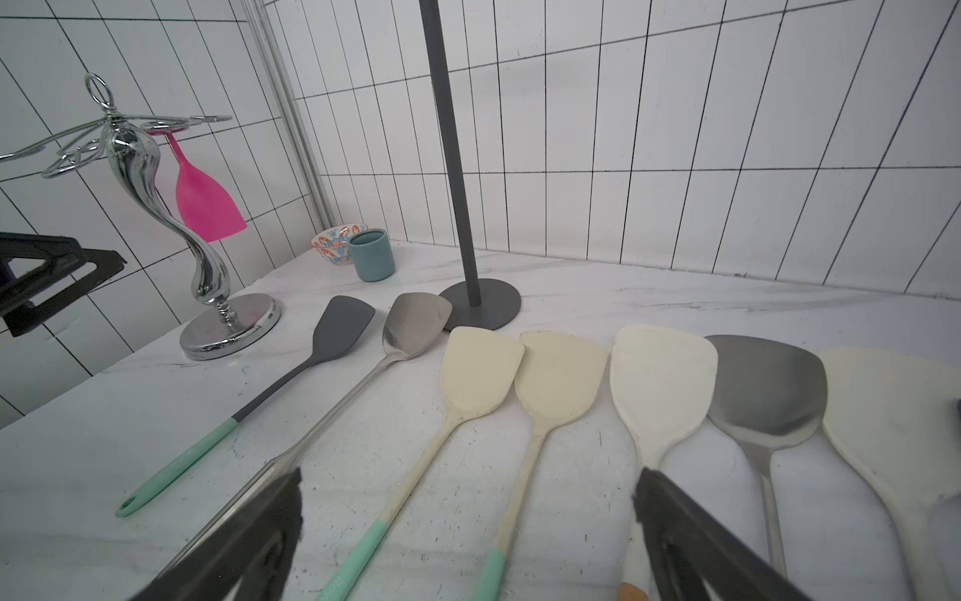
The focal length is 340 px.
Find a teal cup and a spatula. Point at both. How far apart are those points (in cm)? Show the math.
Teal cup: at (368, 245), depth ≈ 59.7 cm
Spatula: at (662, 359), depth ≈ 33.9 cm
Gap in the image plane ≈ 40.0 cm
Depth gap = 59.7 - 33.9 = 25.8 cm
Straight-line distance = √(gap in the image plane² + depth gap²) = √(40.0² + 25.8²) = 47.6 cm
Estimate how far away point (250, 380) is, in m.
0.461
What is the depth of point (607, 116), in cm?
49.9
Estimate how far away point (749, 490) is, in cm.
26.5
